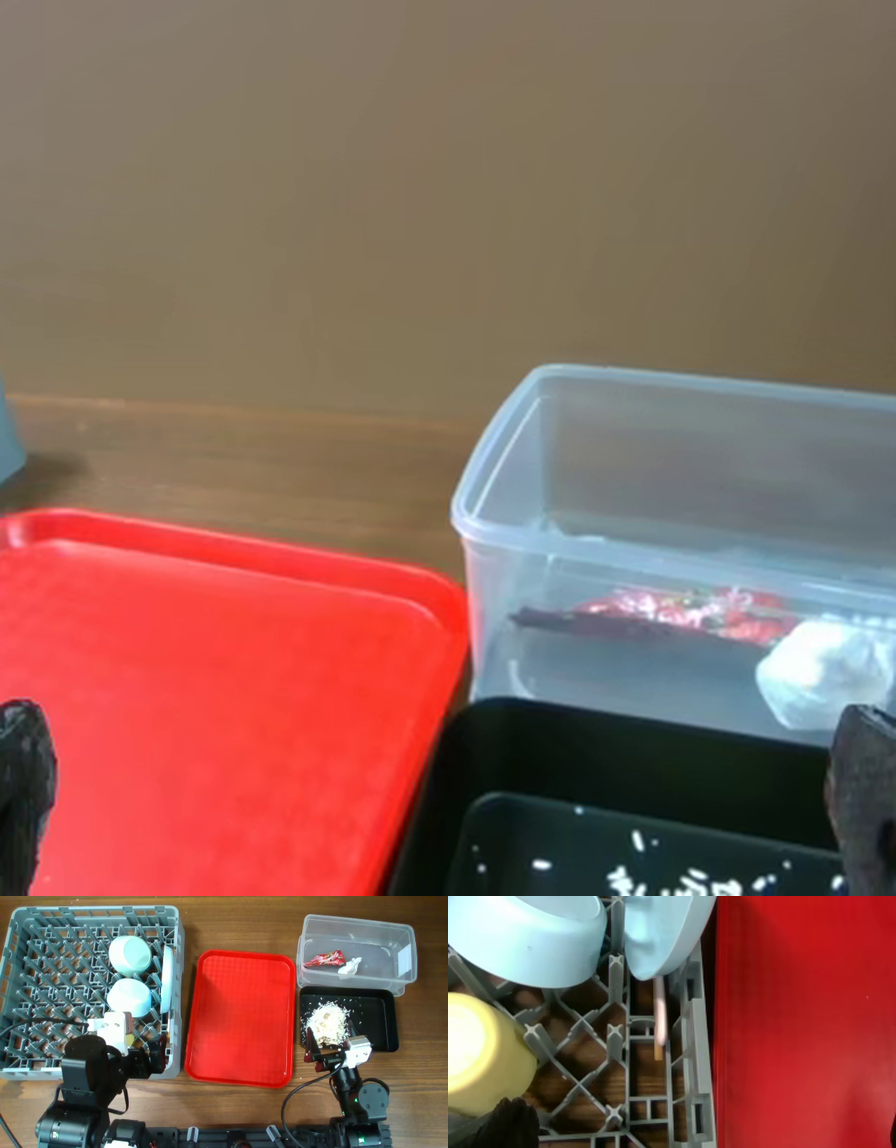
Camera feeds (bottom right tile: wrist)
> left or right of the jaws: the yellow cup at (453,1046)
left
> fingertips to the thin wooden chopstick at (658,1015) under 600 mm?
Yes
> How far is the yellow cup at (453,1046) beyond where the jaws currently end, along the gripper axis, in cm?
9
